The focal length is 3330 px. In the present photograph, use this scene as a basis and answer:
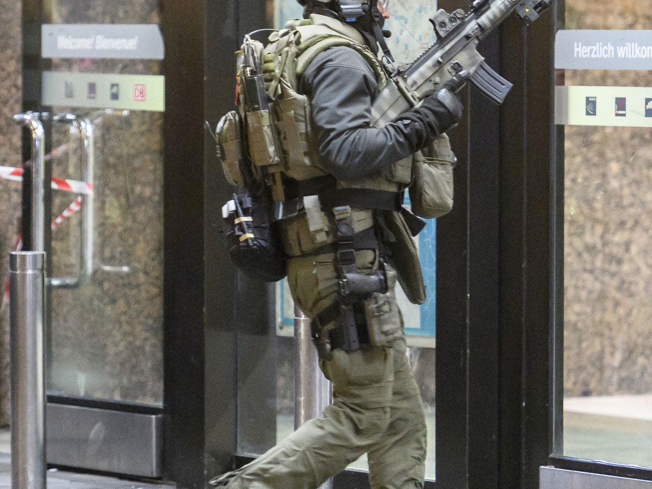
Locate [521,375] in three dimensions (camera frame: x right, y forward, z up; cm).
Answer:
(70, 1187, -47)

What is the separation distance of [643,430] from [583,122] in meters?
1.14

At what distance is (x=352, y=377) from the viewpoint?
9598 mm

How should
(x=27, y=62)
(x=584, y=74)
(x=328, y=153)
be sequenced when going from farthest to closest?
1. (x=27, y=62)
2. (x=584, y=74)
3. (x=328, y=153)

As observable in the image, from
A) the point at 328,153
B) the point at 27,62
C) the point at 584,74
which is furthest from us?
the point at 27,62

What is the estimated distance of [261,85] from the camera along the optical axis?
9635 mm

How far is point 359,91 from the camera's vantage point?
9.47 metres

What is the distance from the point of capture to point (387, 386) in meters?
9.71

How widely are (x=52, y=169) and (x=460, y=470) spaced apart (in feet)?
13.0

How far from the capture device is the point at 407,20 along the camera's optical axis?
12.7 meters

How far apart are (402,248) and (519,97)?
1.99 m

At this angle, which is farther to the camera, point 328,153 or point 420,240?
point 420,240

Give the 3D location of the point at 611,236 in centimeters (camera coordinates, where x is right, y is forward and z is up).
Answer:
(102, 1185, 3)

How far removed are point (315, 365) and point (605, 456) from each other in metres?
1.18

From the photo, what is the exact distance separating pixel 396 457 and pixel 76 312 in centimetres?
550

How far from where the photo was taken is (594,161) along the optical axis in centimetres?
1169

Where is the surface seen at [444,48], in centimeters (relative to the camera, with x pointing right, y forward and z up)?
(36, 1020, 60)

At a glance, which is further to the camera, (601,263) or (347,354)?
(601,263)

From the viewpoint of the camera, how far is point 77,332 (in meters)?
15.2

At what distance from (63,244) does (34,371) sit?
2100mm

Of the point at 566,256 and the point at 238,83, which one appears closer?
the point at 238,83

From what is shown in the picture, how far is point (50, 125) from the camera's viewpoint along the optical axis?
1510 cm

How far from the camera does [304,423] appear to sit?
33.4 ft
